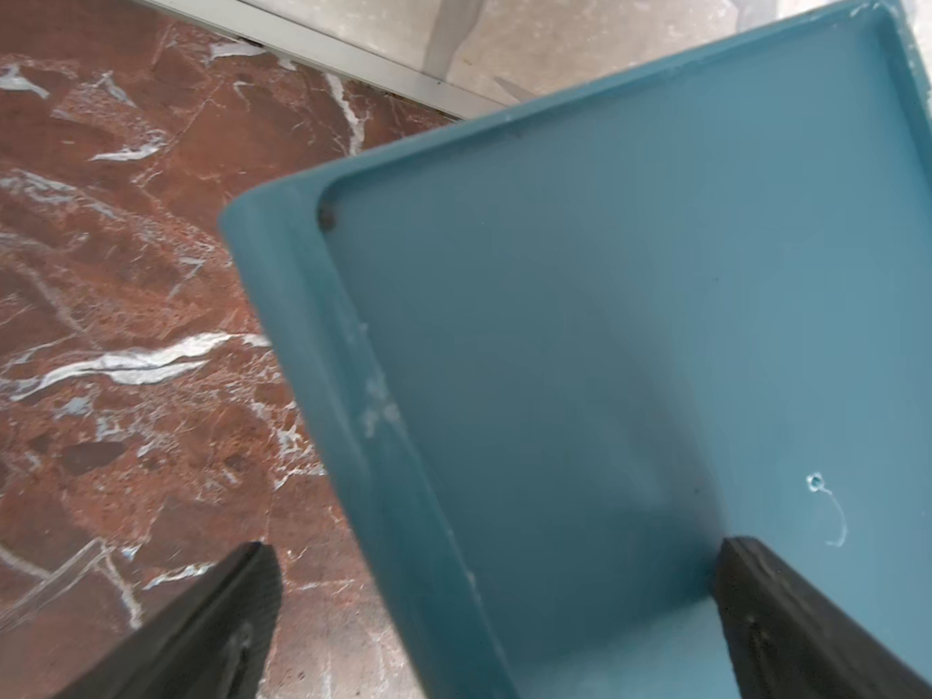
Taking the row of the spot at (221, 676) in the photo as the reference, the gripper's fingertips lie above it.
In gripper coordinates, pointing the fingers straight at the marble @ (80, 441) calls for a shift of 218 millimetres to the left and 79 millimetres down.
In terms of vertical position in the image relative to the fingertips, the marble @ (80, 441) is further up.
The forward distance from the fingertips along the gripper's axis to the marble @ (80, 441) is 121 millimetres.
